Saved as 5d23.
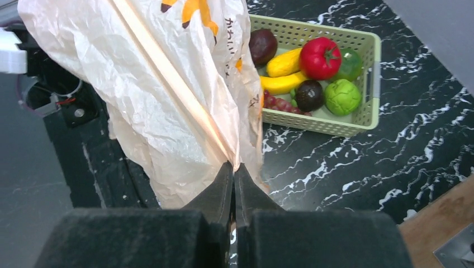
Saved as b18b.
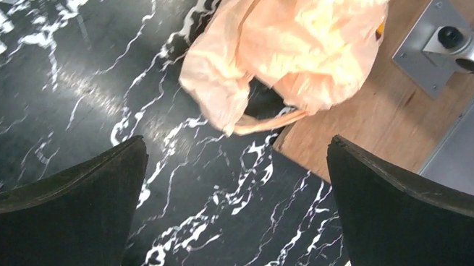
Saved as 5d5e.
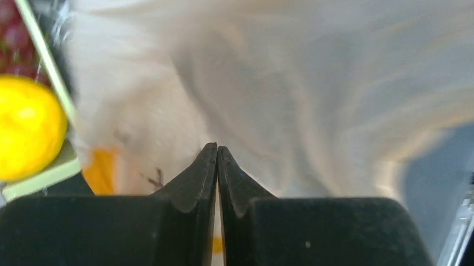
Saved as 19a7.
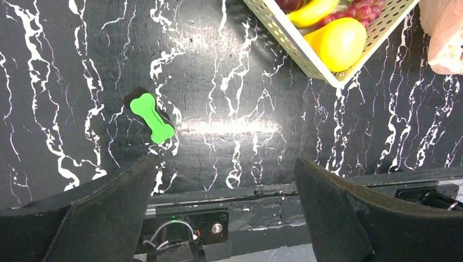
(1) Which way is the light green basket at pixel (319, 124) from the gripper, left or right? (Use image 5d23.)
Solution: Right.
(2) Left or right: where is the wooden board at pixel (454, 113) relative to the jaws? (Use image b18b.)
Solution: Right.
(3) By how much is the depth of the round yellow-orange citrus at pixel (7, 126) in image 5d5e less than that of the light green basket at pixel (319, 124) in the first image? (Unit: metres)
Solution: 0.278 meters.
